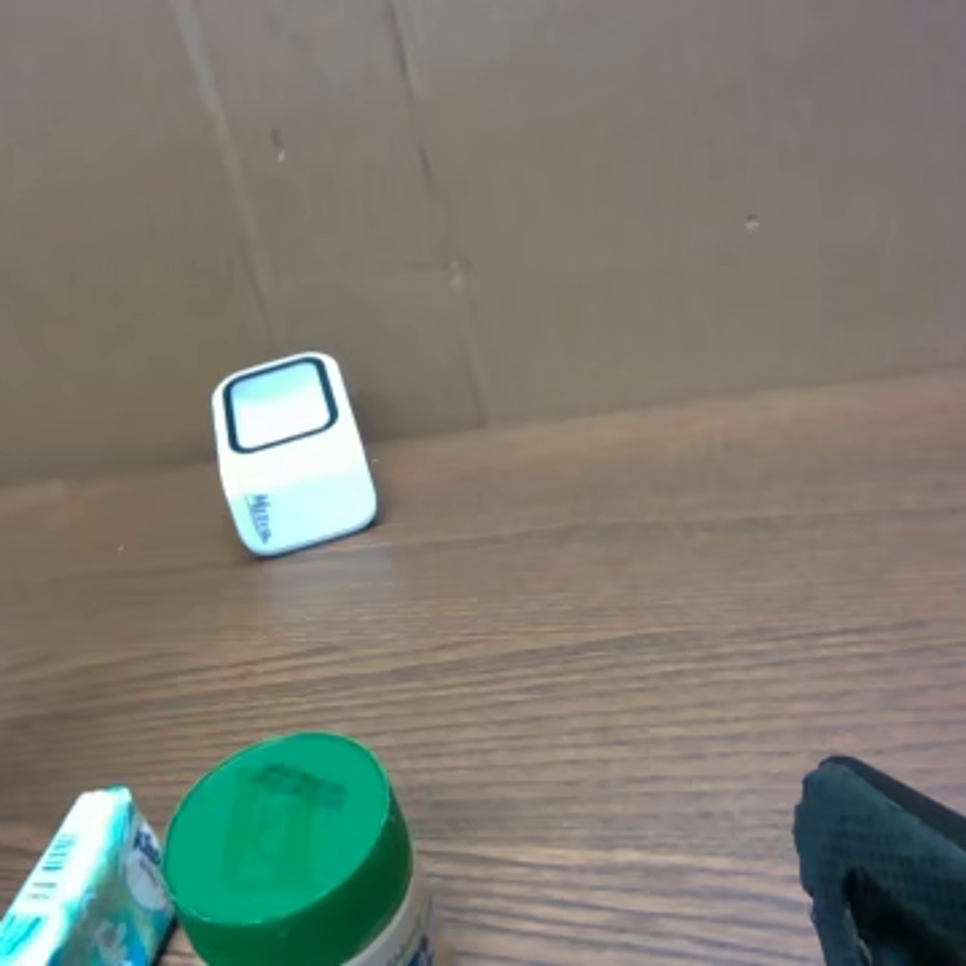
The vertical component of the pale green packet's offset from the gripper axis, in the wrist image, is 16.8cm down.
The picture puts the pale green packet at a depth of 27.5cm.
